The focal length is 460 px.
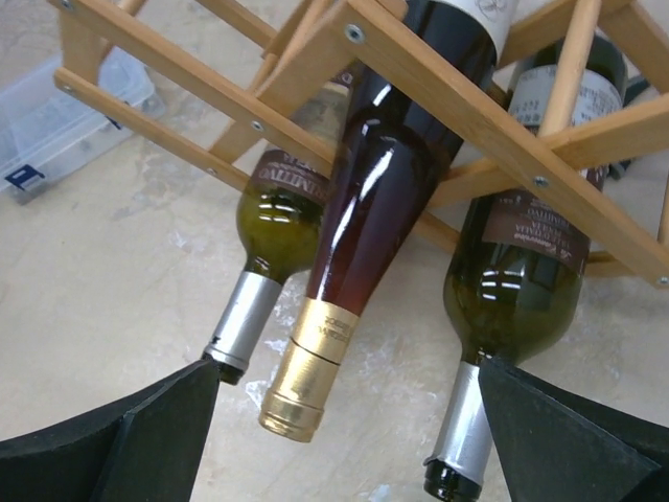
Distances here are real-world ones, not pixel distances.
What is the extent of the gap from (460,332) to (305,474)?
16.4 centimetres

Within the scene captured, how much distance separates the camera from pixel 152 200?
1.528 ft

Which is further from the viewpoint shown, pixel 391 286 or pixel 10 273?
pixel 10 273

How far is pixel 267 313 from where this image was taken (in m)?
0.29

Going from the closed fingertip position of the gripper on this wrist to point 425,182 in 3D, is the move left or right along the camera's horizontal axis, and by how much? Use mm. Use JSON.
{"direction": "right", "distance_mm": 42}

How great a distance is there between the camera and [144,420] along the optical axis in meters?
0.09

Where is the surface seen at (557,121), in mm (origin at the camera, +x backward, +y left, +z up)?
(-200, -101, 58)

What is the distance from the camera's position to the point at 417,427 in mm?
317

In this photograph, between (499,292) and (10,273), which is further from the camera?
(10,273)

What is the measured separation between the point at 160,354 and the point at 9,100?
0.35 m

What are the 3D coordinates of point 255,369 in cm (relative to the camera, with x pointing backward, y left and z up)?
(-36.6, 6.3, -9.5)

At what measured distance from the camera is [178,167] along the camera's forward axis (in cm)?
47.4

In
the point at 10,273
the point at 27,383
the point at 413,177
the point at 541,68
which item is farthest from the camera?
the point at 10,273

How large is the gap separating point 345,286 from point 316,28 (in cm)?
11.0

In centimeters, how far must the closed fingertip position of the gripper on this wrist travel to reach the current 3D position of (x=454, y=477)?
11.6

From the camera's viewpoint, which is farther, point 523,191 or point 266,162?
point 266,162

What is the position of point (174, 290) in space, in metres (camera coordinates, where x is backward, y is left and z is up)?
(-0.416, 0.145, -0.036)

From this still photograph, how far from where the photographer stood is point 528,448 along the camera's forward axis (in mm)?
104

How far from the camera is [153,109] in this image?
1.640ft

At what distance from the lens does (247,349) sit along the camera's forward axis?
0.28 meters

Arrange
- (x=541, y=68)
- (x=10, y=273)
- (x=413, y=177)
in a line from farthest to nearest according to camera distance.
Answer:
(x=10, y=273) > (x=541, y=68) > (x=413, y=177)

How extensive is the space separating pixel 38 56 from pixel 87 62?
1.426 ft

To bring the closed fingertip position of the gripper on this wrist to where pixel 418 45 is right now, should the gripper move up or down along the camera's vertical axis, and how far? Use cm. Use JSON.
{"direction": "up", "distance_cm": 11.1}

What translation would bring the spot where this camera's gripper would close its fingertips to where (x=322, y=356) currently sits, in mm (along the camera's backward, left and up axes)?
(-60, 10, -10)

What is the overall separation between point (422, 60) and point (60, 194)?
18.64 inches

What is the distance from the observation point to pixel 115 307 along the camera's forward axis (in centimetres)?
42.4

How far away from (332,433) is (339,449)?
0.039 feet
